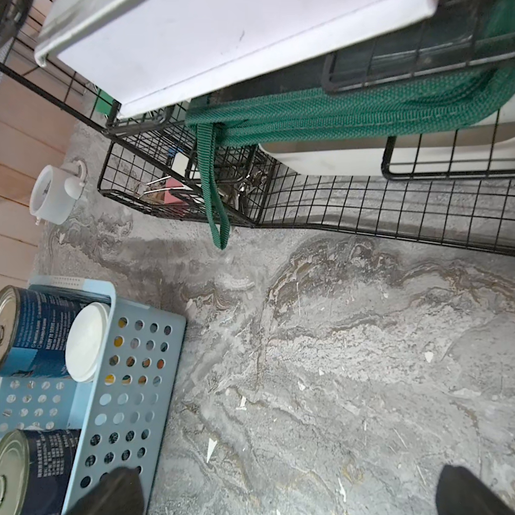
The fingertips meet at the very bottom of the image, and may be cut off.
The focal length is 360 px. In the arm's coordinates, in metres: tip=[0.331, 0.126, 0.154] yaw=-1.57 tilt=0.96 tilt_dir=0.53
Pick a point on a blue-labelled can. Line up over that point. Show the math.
Blue-labelled can: at (35, 455)
Going straight down, the gripper lands at: (438, 446)
Offset right in the image ≈ -0.273 m
Offset up in the image ≈ -0.015 m
Image right, in the arm's axes = (cos(yaw), sin(yaw)) = (cos(-1.57), sin(-1.57)) = (0.001, -1.000)
Image up, in the arm's axes = (-sin(yaw), cos(yaw)) = (1.000, 0.001)
Move = offset right × image right + offset up × image up = -0.273 × (0.001, -1.000) + (-0.015) × (1.000, 0.001) = (-0.015, 0.273) m
Target = tip + move = (0.331, 0.126) + (-0.015, 0.273) = (0.316, 0.399) m
Length of the move = √((-0.015)² + 0.273²) = 0.273 m
Lined up already (within 0.02 m)? 0.273 ≥ 0.02, so no
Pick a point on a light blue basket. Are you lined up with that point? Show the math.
Light blue basket: at (116, 407)
Going straight down, the gripper lands at: (438, 446)
Offset right in the image ≈ -0.245 m
Offset up in the image ≈ 0.019 m
Image right, in the arm's axes = (cos(yaw), sin(yaw)) = (cos(-1.57), sin(-1.57)) = (0.001, -1.000)
Image up, in the arm's axes = (-sin(yaw), cos(yaw)) = (1.000, 0.001)
Move = offset right × image right + offset up × image up = -0.245 × (0.001, -1.000) + 0.019 × (1.000, 0.001) = (0.019, 0.245) m
Target = tip + move = (0.331, 0.126) + (0.019, 0.245) = (0.350, 0.371) m
Length of the move = √(0.019² + 0.245²) = 0.246 m
Lined up (within 0.02 m)? 0.246 ≥ 0.02, so no
